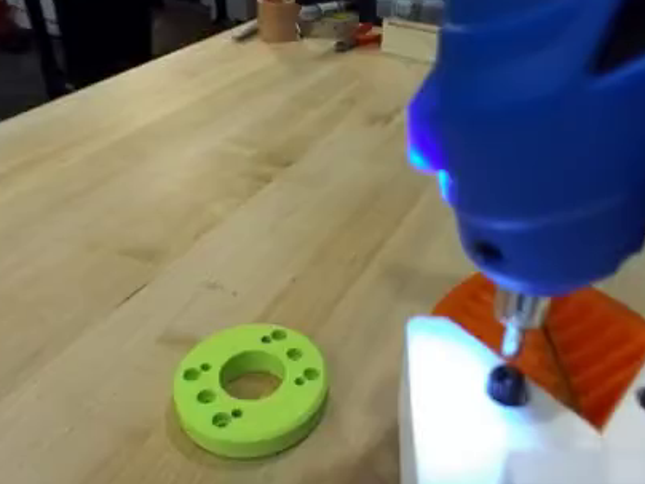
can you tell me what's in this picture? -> a blue tool with a metal tip hangs over a white object with a dark round piece on it, with a green ring and something orange nearby on a wooden table.
Give the depth of the point located at [506, 385] relative to the camera. In m, please. Tell me briefly. -> 0.092 metres from the camera.
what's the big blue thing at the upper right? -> a blue tool with a metal tip
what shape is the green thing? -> it's a round ring with a big hole in the middle and smaller holes around it.
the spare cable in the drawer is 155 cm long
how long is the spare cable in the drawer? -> the spare cable is 155 cm long.
